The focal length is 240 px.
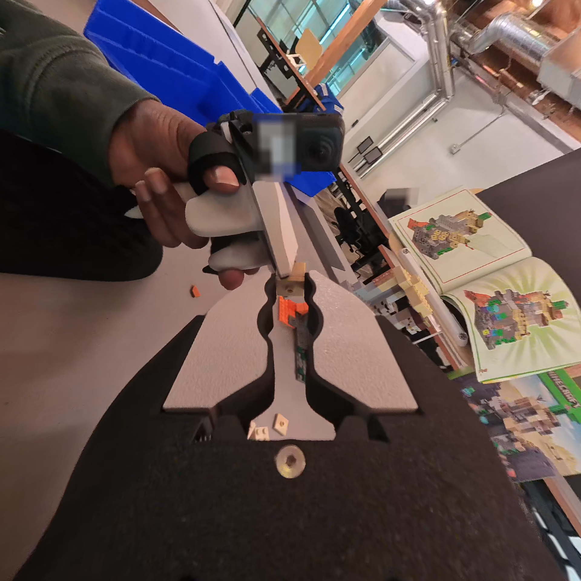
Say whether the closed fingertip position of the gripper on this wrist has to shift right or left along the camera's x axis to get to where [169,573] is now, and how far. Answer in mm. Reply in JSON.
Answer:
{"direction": "left", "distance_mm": 18}

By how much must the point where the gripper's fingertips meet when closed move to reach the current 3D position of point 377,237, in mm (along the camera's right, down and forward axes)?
(708, -423, 1848)

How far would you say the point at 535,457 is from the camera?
430 mm

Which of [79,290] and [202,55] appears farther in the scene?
[202,55]

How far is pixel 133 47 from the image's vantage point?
352 mm

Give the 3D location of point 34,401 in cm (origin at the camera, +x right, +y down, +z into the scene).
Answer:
(-15.1, 6.5, 14.4)

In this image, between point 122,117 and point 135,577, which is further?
point 122,117

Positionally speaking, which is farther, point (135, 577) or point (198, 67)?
point (198, 67)

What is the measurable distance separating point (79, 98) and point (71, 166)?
0.304ft

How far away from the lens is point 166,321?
9.04 inches

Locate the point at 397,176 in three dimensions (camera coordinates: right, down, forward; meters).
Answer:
(2.085, -2.208, 4.737)

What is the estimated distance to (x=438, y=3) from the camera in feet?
10.250

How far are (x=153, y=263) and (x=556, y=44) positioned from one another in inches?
164.35

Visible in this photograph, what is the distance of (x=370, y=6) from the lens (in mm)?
3426

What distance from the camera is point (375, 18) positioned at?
451.7 centimetres

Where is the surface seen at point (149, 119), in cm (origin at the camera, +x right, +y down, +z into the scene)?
(-9.3, -11.3, 16.0)

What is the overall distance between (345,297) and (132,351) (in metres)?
0.181

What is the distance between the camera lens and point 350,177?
2.041m

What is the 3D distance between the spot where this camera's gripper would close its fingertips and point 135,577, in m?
0.122

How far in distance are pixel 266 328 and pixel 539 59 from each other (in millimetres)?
4396

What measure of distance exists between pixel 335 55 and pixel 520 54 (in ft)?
7.743

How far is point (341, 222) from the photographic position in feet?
8.292

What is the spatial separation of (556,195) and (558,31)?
4.674 meters

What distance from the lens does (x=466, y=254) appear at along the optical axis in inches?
18.38

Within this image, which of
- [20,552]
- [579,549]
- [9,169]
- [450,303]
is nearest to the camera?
[20,552]

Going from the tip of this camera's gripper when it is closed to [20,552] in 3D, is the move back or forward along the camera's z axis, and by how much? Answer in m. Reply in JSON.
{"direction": "back", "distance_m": 0.029}

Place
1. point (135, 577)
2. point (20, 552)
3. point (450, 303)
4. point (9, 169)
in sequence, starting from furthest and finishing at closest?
point (450, 303) → point (9, 169) → point (20, 552) → point (135, 577)
